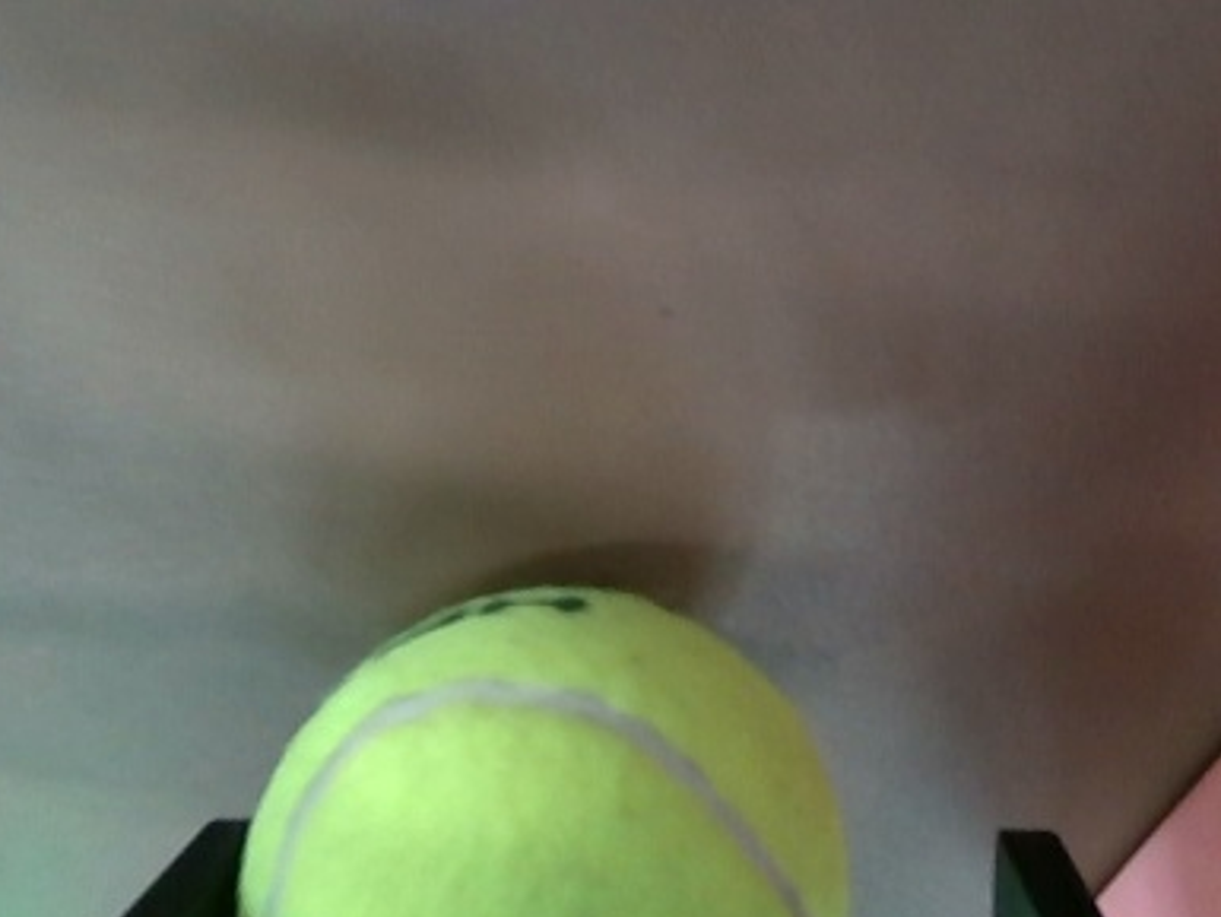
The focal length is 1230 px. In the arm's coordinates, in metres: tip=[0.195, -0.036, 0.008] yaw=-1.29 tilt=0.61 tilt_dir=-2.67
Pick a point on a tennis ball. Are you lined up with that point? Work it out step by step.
Tennis ball: at (547, 874)
Spot straight below the gripper: (634, 765)
Gap right in the picture ≈ -0.009 m
Gap up in the picture ≈ 0.043 m, after correcting for the viewing angle (in raw pixels, the point is below the landing spot)
Picture right, in the arm's axes = (cos(yaw), sin(yaw)) = (cos(-1.29), sin(-1.29)) = (0.277, -0.961)
Picture up, in the arm's axes = (-sin(yaw), cos(yaw)) = (0.961, 0.277)
Move = gap right × picture right + gap up × picture up = -0.009 × (0.277, -0.961) + 0.043 × (0.961, 0.277) = (0.039, 0.021) m
New position = tip + move = (0.195, -0.036) + (0.039, 0.021) = (0.234, -0.015) m
Length of the move = √(0.039² + 0.021²) = 0.044 m
Lined up (within 0.02 m)? 0.044 ≥ 0.02, so no
